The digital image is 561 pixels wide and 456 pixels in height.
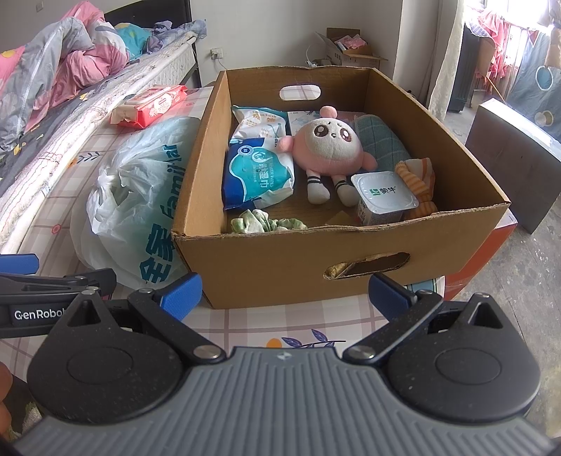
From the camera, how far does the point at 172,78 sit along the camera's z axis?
119.9cm

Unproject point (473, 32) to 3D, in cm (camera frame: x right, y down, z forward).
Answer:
(129.6, -125.1, 110.6)

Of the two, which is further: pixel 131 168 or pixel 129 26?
pixel 129 26

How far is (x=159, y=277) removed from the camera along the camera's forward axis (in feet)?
0.731

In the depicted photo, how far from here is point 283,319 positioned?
240mm

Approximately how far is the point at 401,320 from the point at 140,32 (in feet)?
5.945

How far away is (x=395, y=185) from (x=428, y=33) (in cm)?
162.2

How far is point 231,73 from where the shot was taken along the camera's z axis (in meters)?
0.420

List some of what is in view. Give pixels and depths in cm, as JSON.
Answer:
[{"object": "pink plush doll", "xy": [330, 151], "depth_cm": 32.4}, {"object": "open brown corrugated cardboard box", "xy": [351, 253], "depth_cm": 19.1}]

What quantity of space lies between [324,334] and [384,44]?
1829mm

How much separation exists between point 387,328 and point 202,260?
0.477 feet

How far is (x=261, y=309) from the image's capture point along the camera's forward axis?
0.807 feet

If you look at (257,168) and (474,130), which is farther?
(474,130)

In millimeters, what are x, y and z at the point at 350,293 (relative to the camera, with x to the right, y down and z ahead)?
(66, 78, 248)

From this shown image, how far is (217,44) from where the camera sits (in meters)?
1.661

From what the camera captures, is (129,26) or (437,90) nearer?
(129,26)

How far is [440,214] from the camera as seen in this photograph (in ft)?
0.574

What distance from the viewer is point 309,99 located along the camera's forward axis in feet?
1.550
